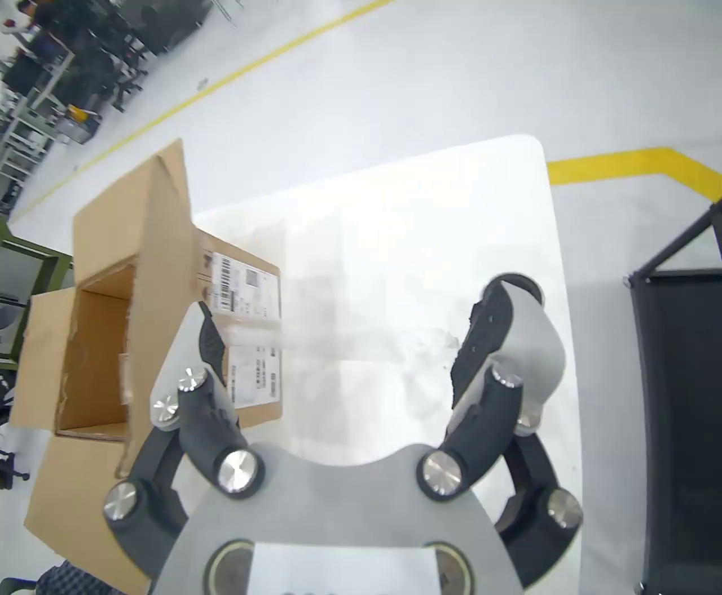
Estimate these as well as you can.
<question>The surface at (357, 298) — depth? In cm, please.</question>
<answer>38.9 cm or so.</answer>
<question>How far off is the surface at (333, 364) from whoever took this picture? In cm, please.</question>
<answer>38.0 cm.</answer>
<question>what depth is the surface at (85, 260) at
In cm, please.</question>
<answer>40.6 cm, roughly.</answer>
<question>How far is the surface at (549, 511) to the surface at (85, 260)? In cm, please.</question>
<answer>About 58.9 cm.</answer>
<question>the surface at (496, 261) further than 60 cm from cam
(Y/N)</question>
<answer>N</answer>
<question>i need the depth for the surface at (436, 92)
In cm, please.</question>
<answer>125.6 cm.</answer>
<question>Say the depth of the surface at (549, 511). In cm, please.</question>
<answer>Depth: 6.3 cm.</answer>
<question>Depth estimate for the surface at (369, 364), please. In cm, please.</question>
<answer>35.8 cm.</answer>
